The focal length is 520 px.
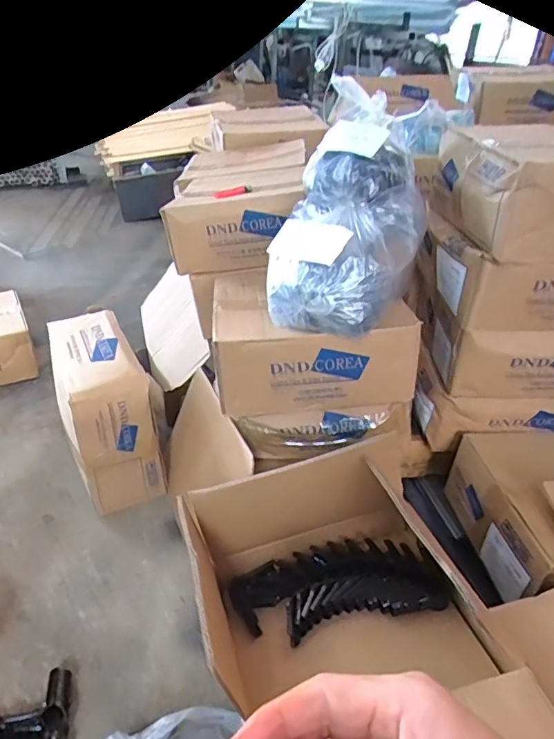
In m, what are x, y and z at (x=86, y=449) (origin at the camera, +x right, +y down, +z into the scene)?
(-0.337, 0.142, 0.923)

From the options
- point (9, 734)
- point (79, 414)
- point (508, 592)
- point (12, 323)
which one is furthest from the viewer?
point (12, 323)

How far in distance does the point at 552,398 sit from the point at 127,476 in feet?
2.54

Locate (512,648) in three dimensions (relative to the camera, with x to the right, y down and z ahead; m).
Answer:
(0.265, 0.313, 0.588)

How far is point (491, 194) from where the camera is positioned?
0.75 m

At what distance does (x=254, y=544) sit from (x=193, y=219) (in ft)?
2.01

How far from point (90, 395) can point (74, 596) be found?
337 millimetres

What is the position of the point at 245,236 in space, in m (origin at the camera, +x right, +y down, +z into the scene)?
(-0.062, -0.261, 1.026)

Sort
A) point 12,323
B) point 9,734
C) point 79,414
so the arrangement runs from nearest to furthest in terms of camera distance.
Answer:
point 9,734
point 79,414
point 12,323

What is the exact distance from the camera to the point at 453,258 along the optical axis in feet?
2.76

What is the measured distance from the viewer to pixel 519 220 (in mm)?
726

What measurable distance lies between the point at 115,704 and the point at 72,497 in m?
0.44

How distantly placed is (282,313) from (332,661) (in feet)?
1.59

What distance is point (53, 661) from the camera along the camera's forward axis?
2.560ft

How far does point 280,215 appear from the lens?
1002 mm

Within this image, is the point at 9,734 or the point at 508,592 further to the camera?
the point at 508,592

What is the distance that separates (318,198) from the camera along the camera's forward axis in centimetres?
85.6

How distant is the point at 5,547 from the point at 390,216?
89.3cm

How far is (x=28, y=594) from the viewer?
880 mm

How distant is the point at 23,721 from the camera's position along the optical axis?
2.208ft

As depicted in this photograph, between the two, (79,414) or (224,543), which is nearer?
(224,543)

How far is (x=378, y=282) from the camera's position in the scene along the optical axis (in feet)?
2.50
